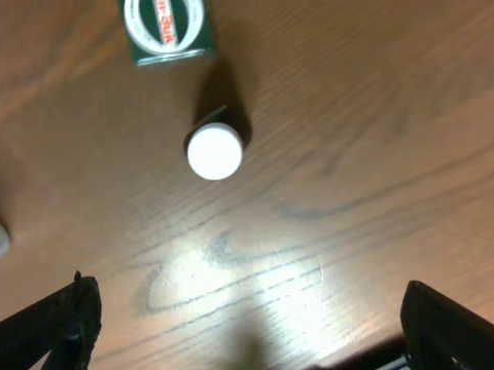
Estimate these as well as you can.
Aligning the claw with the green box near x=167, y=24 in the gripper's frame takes 61 millimeters left and 76 millimeters up.
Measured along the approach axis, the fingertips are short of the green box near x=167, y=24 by 195 millimeters.
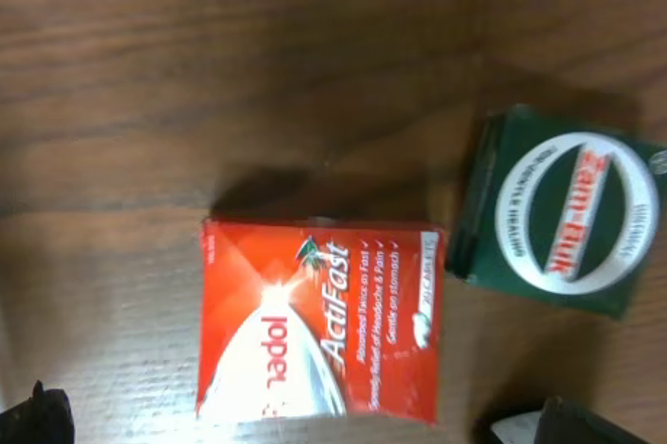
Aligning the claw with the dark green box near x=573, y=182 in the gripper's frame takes 92 millimeters right and 29 millimeters up.
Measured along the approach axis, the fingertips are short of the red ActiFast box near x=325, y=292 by 69 millimeters.
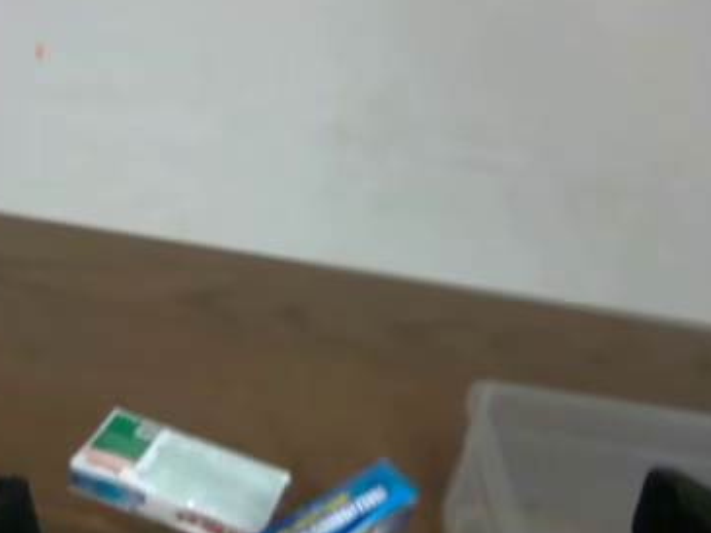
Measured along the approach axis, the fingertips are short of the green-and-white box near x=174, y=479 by 207 millimeters.
